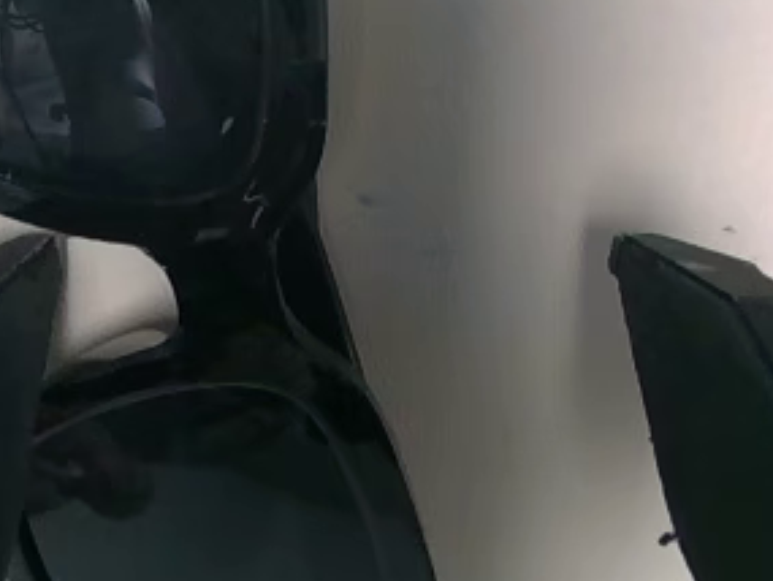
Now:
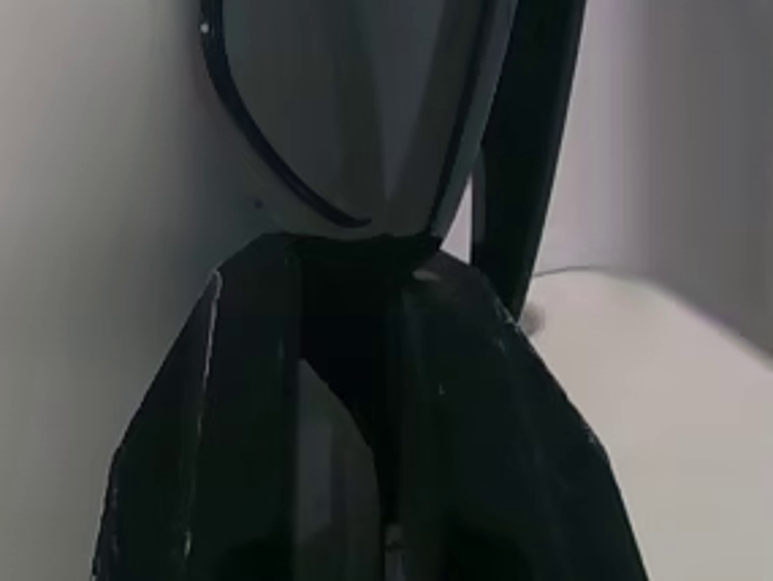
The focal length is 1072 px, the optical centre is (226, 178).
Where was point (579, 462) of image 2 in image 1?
on the gripper
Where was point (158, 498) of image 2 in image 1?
on the gripper
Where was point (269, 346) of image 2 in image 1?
on the gripper
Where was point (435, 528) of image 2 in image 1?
on the gripper
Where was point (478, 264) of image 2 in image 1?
on the gripper
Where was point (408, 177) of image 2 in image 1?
on the gripper
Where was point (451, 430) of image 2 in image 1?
on the gripper
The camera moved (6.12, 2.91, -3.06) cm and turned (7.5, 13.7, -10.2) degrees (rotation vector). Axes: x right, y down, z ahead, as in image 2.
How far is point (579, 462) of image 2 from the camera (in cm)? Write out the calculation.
In image 1: it moves with the camera, so can't triangulate
Depth by eye ≈ 8.5 cm
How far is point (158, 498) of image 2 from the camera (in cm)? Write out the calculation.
In image 1: it moves with the camera, so can't triangulate
Depth by eye ≈ 8.6 cm
